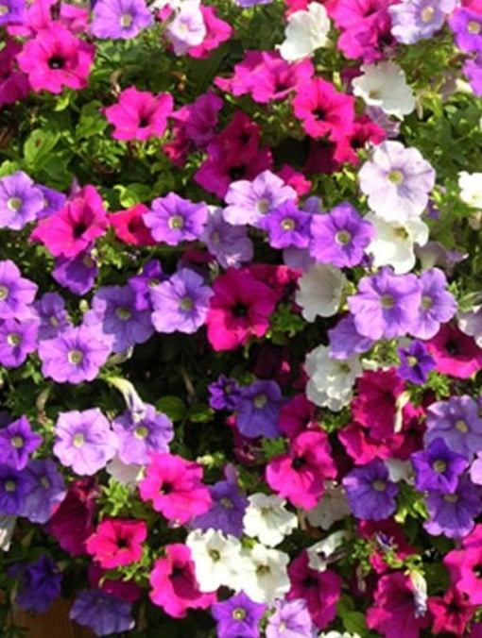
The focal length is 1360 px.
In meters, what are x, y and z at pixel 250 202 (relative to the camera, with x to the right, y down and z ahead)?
(0.02, -0.18, 2.12)

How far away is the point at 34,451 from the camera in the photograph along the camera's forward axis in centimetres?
213

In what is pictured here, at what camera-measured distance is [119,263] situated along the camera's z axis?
2156 millimetres

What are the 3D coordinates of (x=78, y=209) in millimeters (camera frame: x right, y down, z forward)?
(-255, -173, 2139)

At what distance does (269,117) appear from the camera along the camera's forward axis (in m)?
2.22

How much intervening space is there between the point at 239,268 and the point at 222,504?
0.37 m

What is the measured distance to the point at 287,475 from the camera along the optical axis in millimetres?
2064

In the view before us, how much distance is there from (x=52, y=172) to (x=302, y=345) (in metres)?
0.51

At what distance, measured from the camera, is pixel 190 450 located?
7.36 ft

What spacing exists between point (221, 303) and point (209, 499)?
30 centimetres

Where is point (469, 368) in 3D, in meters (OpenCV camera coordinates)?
(0.35, 0.08, 2.08)

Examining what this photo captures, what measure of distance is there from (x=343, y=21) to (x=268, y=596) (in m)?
0.93

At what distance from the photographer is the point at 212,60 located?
237cm

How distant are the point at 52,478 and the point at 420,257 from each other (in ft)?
2.21

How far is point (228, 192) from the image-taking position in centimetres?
213

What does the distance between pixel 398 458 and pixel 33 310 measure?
0.62 meters

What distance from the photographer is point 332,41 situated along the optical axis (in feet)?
7.43

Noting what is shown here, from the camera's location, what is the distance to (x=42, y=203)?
215 cm
